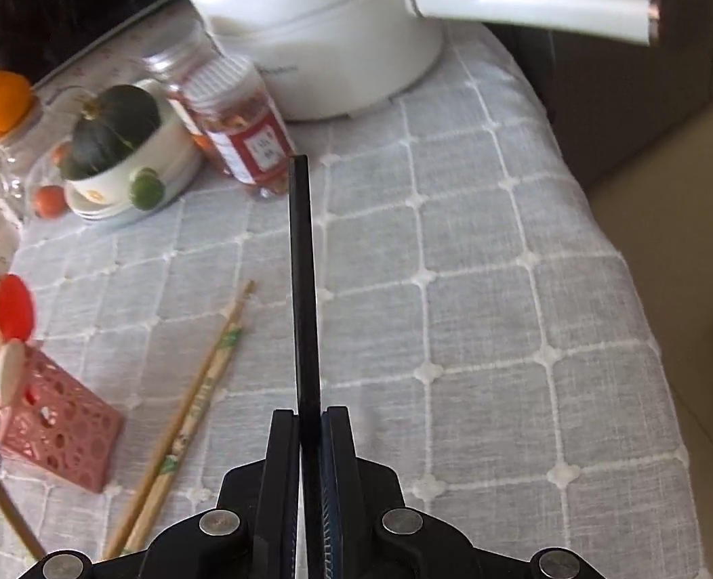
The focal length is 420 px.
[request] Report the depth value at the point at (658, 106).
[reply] 64.9 centimetres from the camera.
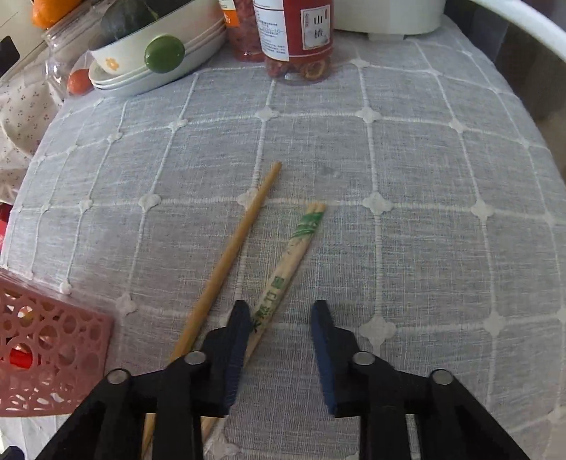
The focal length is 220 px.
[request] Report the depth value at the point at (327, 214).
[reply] 14.1 centimetres from the camera.
